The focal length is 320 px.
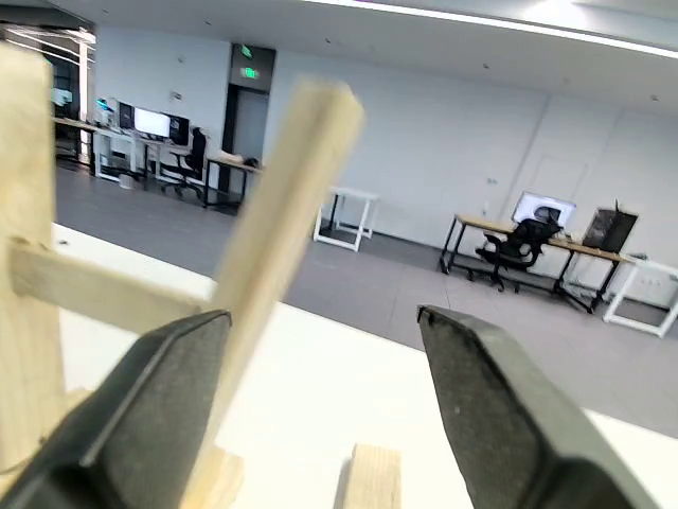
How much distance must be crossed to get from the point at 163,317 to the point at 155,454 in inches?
3.78

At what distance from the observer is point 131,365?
2.43 inches

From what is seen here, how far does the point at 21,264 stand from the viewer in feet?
0.506

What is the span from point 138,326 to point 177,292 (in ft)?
0.086

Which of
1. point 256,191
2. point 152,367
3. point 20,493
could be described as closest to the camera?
point 20,493

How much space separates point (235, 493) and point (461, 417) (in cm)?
20.9

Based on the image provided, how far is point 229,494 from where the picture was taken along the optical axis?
0.215 metres

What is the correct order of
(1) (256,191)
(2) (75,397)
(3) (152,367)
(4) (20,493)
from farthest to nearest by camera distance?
(2) (75,397), (1) (256,191), (3) (152,367), (4) (20,493)

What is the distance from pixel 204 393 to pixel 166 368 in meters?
0.022

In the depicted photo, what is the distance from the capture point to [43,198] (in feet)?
0.521

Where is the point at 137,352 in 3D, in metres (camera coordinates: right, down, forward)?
(-0.040, 0.015, 0.065)

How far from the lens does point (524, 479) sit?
0.054 metres

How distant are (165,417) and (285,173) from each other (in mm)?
95

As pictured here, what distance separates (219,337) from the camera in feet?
0.302

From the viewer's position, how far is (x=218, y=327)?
91 mm

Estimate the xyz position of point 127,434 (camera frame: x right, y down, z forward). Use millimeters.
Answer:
(-35, 26, 53)

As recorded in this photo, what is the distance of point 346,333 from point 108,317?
329 millimetres

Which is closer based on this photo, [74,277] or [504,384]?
[504,384]

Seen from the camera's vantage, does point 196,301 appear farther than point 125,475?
Yes

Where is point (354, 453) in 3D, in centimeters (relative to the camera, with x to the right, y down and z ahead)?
(1.3, 13.1, 24.0)

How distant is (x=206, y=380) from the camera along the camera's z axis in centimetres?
8.3

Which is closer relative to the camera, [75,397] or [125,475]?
[125,475]

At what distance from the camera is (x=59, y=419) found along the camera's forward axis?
0.196 m
